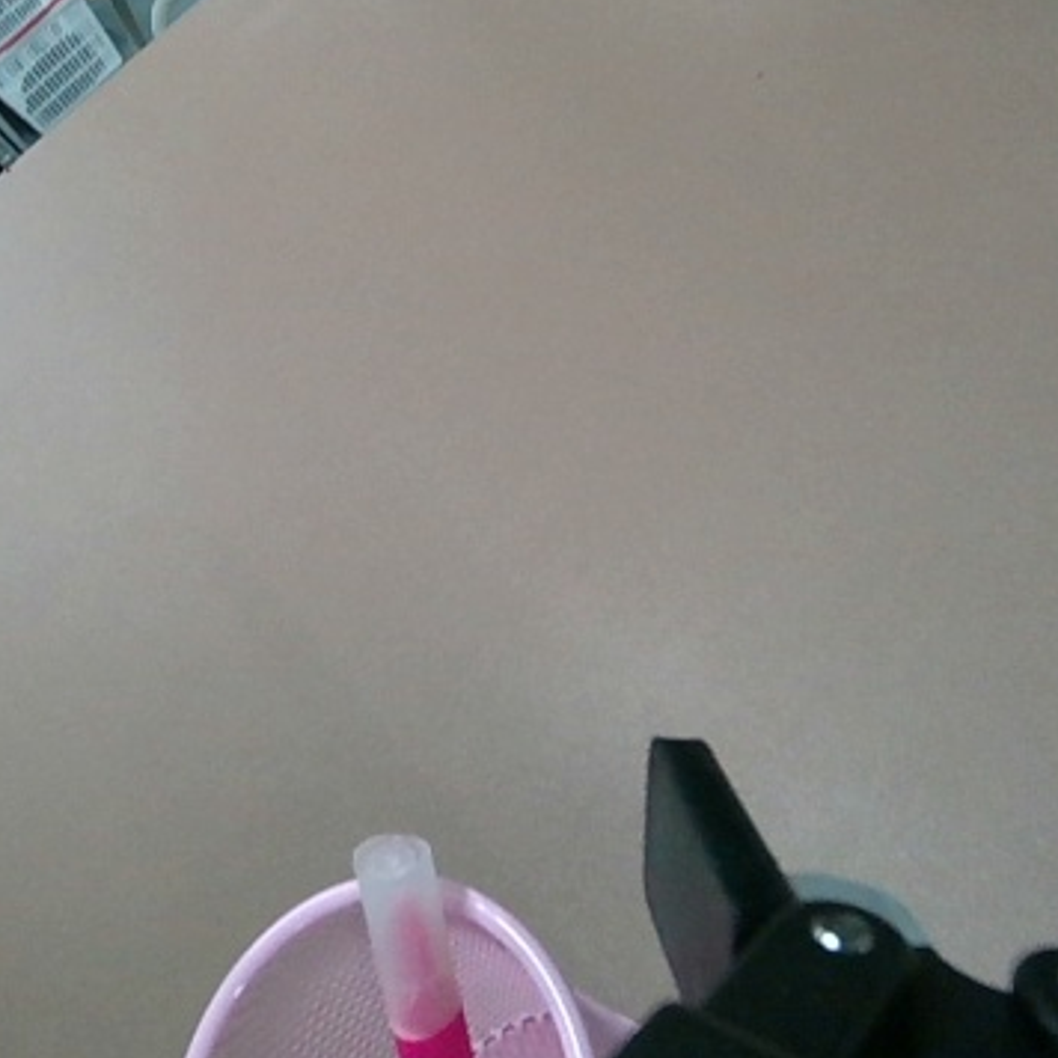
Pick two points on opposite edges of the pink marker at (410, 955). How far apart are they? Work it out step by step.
Actual size: about 1.4 cm
Edge pixels: (374, 963), (447, 948)
Apparent size = sqrt((447 - 374)^2 + (963 - 948)^2) = 75 px
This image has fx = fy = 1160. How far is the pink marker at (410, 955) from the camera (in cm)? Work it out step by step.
Distance = focal length * actual size / apparent size = 1160 * 1.4 / 75 = 21.7 cm
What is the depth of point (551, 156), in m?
0.508
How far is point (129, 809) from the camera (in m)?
0.406
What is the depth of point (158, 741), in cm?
41.9
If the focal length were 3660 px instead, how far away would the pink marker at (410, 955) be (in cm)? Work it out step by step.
Distance = focal length * actual size / apparent size = 3660 * 1.4 / 75 = 68.3 cm
